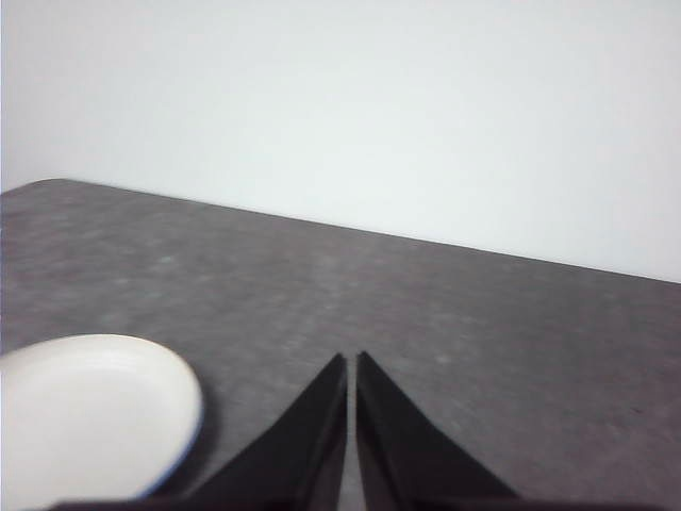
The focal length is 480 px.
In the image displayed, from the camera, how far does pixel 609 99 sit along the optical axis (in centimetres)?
59.6

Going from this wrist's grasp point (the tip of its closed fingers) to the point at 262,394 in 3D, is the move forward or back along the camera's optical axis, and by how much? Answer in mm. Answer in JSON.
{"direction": "forward", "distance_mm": 335}

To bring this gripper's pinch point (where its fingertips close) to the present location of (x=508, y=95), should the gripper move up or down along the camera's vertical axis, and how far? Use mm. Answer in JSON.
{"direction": "up", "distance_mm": 237}

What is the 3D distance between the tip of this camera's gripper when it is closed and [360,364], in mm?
10

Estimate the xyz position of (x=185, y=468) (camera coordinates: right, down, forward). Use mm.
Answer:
(-130, 172, 385)

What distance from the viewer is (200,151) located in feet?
2.648

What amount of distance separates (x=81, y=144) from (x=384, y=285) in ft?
2.074

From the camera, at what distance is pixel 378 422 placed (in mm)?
87

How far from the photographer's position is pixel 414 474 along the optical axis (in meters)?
0.072

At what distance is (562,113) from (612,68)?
2.84 inches

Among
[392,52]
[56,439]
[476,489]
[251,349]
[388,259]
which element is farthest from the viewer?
[388,259]

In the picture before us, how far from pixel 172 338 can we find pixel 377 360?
0.740 ft

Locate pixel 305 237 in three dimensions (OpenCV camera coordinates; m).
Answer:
(-0.068, -0.026, 0.758)

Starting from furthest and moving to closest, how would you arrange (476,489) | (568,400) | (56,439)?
(568,400)
(56,439)
(476,489)

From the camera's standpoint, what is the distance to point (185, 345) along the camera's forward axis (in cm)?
51.9

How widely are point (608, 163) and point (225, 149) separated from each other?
1.863 ft

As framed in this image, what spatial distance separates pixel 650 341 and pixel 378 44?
0.500m

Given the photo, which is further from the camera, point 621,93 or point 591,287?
point 591,287

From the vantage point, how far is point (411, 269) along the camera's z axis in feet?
2.231

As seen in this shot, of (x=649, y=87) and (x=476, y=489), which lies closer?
(x=476, y=489)

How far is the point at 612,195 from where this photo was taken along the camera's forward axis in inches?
25.40

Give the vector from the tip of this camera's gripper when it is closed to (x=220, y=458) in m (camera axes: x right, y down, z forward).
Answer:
(-0.106, 0.138, 0.272)

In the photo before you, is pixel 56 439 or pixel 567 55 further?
pixel 567 55

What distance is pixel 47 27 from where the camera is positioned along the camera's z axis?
0.789 m

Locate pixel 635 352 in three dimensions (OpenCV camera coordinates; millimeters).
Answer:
(317, 109, 533)

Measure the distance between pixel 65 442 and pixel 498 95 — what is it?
0.609 meters

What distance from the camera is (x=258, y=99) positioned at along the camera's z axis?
2.410ft
